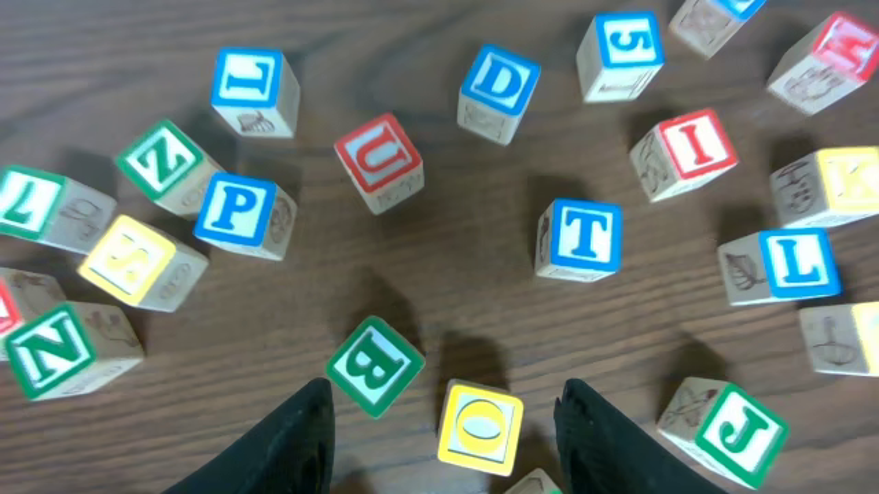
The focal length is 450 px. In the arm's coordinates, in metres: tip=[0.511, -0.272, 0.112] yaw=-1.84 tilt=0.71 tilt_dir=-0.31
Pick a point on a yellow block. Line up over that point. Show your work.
Yellow block: pixel (481, 426)
Spot straight below the gripper: (429, 382)
Offset right in the picture: about 0.020 m
Offset up in the picture: about -0.015 m
Picture right, in the arm's axes = (cos(yaw), sin(yaw)) = (cos(-1.84), sin(-1.84)) = (-0.266, -0.964)
Picture up, in the arm's axes = (-sin(yaw), cos(yaw)) = (0.964, -0.266)
Move = offset right * picture right + offset up * picture up = 0.020 * (-0.266, -0.964) + (-0.015) * (0.964, -0.266) = (-0.020, -0.015) m
New position = tip + move = (0.511, -0.272) + (-0.020, -0.015) = (0.491, -0.287) m
Distance to move = sqrt((-0.020)^2 + (-0.015)^2) = 0.025 m
Lined up to begin with (within 0.02 m)? 0.025 >= 0.02, so no
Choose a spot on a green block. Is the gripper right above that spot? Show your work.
Green block: pixel (377, 362)
Spot straight below the gripper: (429, 382)
Offset right in the picture: about -0.022 m
Offset up in the picture: about 0.008 m
Picture right, in the arm's axes = (cos(yaw), sin(yaw)) = (cos(-1.84), sin(-1.84)) = (-0.266, -0.964)
Picture up, in the arm's axes = (-sin(yaw), cos(yaw)) = (0.964, -0.266)
Move = offset right * picture right + offset up * picture up = -0.022 * (-0.266, -0.964) + 0.008 * (0.964, -0.266) = (0.014, 0.019) m
New position = tip + move = (0.511, -0.272) + (0.014, 0.019) = (0.525, -0.253) m
Distance to move = sqrt(0.014^2 + 0.019^2) = 0.024 m
Lined up (within 0.02 m)? 0.024 >= 0.02, so no
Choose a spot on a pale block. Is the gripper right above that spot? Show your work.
Pale block: pixel (74, 349)
Spot straight below the gripper: (429, 382)
Offset right in the picture: about -0.143 m
Offset up in the picture: about 0.011 m
Picture right, in the arm's axes = (cos(yaw), sin(yaw)) = (cos(-1.84), sin(-1.84)) = (-0.266, -0.964)
Picture up, in the arm's axes = (-sin(yaw), cos(yaw)) = (0.964, -0.266)
Move = offset right * picture right + offset up * picture up = -0.143 * (-0.266, -0.964) + 0.011 * (0.964, -0.266) = (0.049, 0.135) m
New position = tip + move = (0.511, -0.272) + (0.049, 0.135) = (0.560, -0.137) m
Distance to move = sqrt(0.049^2 + 0.135^2) = 0.144 m
Lined up (within 0.02 m)? 0.144 >= 0.02, so no
